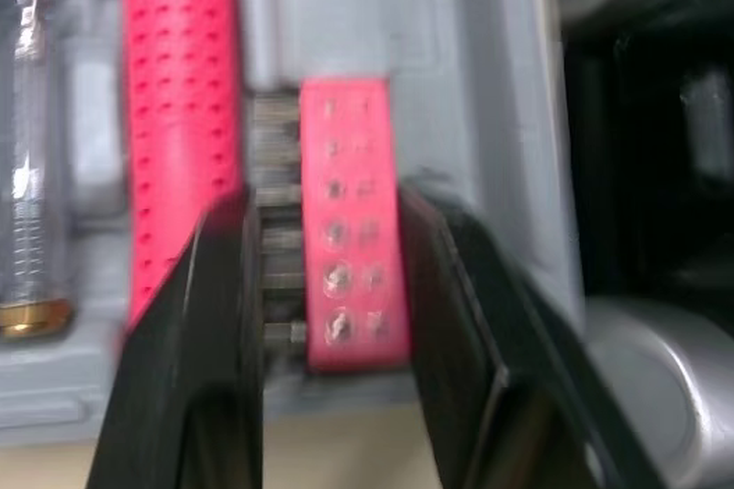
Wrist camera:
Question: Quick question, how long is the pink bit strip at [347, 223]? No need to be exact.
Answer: roughly 5 centimeters

